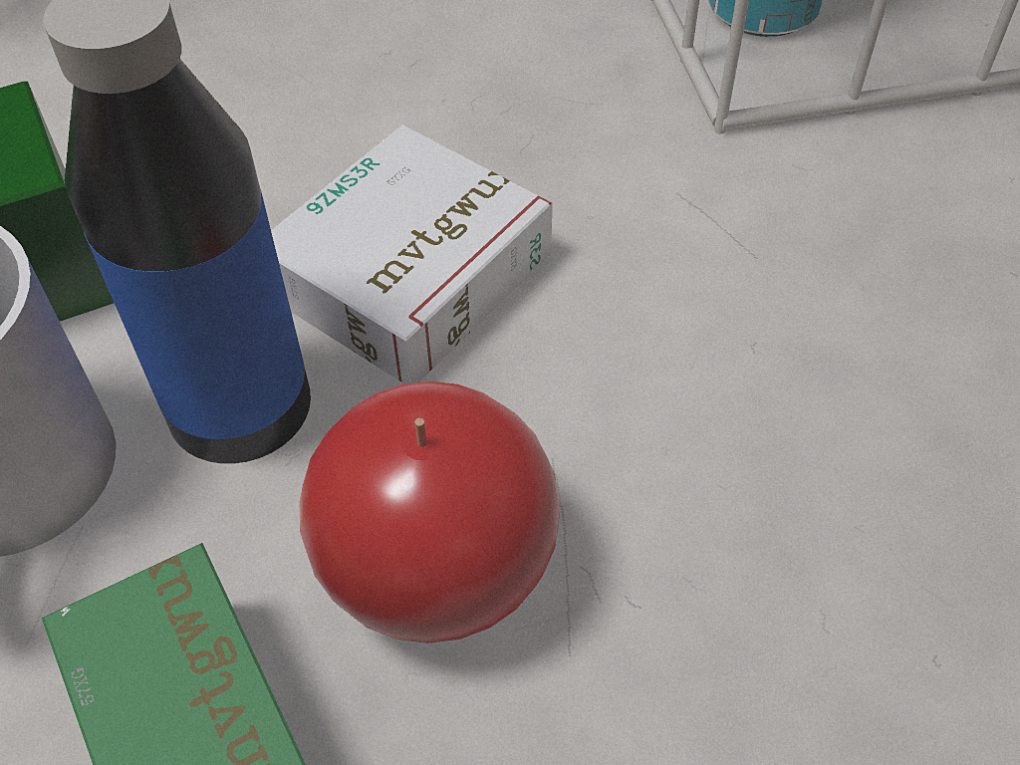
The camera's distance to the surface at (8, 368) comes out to 12.5 inches.
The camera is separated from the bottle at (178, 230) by 11.9 inches.
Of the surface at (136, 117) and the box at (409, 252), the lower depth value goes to the surface at (136, 117).
